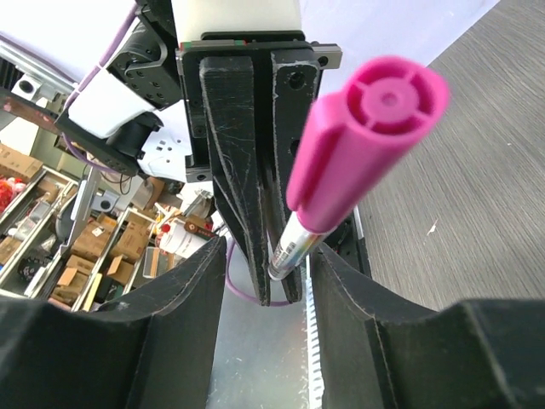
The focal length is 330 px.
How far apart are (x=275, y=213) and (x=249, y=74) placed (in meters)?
0.067

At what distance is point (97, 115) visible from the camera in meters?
0.389

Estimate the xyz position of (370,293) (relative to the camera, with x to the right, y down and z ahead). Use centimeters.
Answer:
(2.4, 2.2, 8.4)

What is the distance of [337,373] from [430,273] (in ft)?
1.122

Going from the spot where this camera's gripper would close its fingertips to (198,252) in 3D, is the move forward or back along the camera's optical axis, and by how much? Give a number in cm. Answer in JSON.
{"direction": "back", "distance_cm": 3.4}

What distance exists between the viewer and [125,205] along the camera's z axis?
2.581 feet

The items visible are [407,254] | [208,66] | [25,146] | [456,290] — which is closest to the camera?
[208,66]

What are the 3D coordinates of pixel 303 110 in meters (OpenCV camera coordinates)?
(0.014, -0.044, 0.155)

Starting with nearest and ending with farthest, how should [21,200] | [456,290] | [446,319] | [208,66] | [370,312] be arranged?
[446,319] < [370,312] < [208,66] < [456,290] < [21,200]

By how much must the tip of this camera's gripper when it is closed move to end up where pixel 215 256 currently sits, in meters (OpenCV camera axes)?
(-0.018, 0.000, -0.033)

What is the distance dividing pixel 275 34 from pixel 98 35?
0.553 meters

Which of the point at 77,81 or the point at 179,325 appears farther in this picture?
the point at 77,81

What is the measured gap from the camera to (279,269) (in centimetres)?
13.8

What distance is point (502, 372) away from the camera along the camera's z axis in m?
0.030

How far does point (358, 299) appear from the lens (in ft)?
0.258

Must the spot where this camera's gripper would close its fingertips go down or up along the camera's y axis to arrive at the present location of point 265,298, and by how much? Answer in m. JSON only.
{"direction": "down", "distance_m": 0.032}

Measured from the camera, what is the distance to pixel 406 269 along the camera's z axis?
40.8 cm

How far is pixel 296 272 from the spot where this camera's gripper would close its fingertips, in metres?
0.030

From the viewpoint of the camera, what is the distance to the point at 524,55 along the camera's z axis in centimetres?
42.0

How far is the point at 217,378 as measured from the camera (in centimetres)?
63.6

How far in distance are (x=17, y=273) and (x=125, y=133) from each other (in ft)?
8.563

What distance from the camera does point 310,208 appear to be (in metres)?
0.066

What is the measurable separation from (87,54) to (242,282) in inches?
20.56

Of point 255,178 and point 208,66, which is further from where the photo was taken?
point 255,178

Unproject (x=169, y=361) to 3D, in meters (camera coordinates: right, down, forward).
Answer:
(-0.020, 0.031, 0.065)

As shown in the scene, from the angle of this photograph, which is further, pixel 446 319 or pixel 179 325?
pixel 179 325

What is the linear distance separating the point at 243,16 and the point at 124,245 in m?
2.910
